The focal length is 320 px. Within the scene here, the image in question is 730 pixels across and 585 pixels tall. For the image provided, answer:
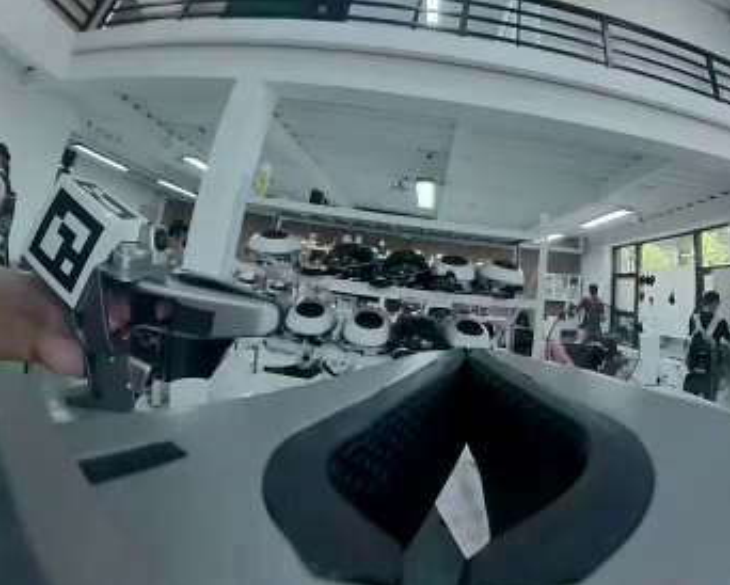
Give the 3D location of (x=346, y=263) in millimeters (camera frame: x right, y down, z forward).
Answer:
(-116, -177, 2102)

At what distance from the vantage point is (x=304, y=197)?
6.060 meters

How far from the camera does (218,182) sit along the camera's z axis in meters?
2.113

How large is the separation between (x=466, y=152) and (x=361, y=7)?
181.7 centimetres

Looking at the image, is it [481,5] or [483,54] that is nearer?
[483,54]

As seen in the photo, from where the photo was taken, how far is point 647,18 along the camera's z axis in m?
1.635

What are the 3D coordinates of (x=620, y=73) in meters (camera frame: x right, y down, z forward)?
(1.745, -1.487, 1.420)

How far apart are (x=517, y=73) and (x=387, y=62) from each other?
0.913 metres

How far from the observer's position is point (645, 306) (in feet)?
15.180

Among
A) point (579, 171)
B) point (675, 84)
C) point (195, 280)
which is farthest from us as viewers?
point (579, 171)

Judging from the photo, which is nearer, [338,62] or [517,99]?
[517,99]

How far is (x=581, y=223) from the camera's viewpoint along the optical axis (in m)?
4.166

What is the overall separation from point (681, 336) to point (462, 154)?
4.665 m

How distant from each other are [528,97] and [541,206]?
10.789 feet

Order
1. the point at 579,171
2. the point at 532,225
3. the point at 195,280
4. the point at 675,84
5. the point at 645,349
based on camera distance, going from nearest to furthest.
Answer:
the point at 195,280 < the point at 675,84 < the point at 579,171 < the point at 645,349 < the point at 532,225

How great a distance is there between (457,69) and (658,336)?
544.0cm

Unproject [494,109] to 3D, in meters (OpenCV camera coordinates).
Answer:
(0.795, -1.170, 1.737)

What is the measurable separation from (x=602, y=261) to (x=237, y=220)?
267.12 inches

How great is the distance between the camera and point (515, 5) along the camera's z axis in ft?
6.046

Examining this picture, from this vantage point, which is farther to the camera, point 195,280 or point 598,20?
point 598,20

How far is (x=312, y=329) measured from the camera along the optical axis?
7.099ft

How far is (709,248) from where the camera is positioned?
3.074 m

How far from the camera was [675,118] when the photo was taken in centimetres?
142.9
